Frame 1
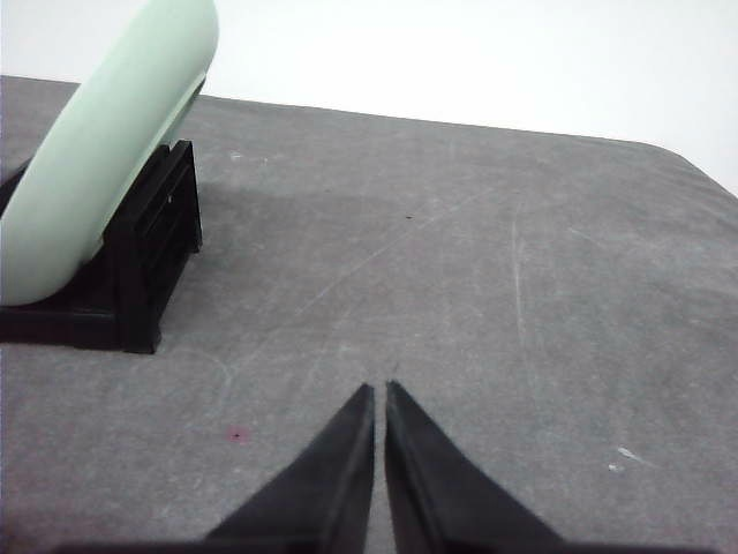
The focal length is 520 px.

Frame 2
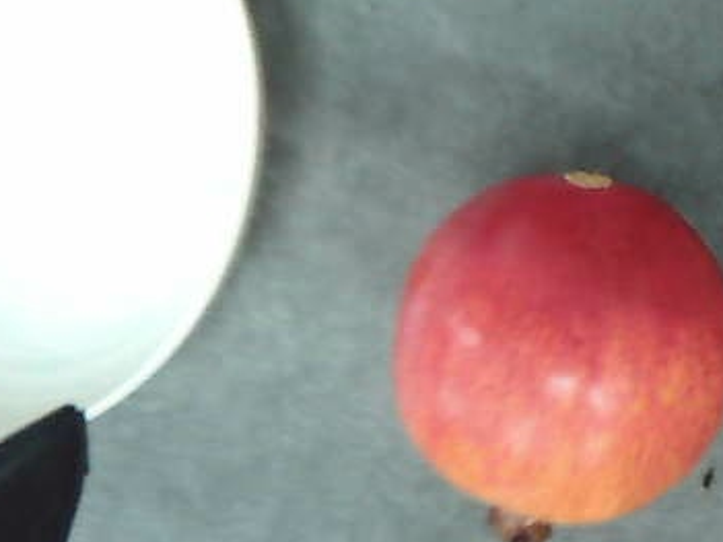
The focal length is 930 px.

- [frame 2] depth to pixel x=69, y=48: 12.5 in
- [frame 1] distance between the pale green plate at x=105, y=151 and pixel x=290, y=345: 5.6 in
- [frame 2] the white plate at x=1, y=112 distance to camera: 12.9 in
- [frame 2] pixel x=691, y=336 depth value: 7.3 in
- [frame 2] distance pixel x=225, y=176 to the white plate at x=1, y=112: 3.8 in
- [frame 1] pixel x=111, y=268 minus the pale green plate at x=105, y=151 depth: 2.0 in
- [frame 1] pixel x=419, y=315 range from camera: 13.3 in
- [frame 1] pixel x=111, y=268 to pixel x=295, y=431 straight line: 4.7 in
